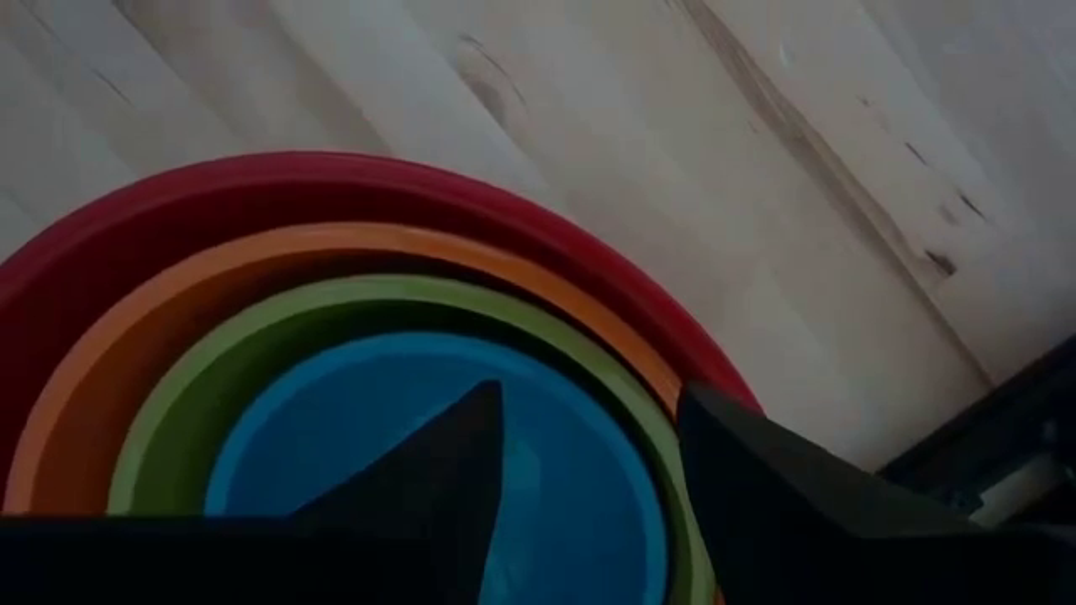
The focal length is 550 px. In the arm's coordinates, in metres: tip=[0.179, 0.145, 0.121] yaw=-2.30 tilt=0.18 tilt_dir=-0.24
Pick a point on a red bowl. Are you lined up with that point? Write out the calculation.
Red bowl: at (253, 182)
Where the gripper would land: (590, 335)
Offset right in the image ≈ -0.086 m
Offset up in the image ≈ 0.042 m
Image right, in the arm's axes = (cos(yaw), sin(yaw)) = (cos(-2.30), sin(-2.30)) = (-0.666, -0.746)
Image up, in the arm's axes = (-sin(yaw), cos(yaw)) = (0.746, -0.666)
Move = offset right × image right + offset up × image up = -0.086 × (-0.666, -0.746) + 0.042 × (0.746, -0.666) = (0.089, 0.036) m
Target = tip + move = (0.179, 0.145) + (0.089, 0.036) = (0.268, 0.181) m
Length of the move = √(0.089² + 0.036²) = 0.096 m
Lined up (within 0.02 m)? 0.096 ≥ 0.02, so no
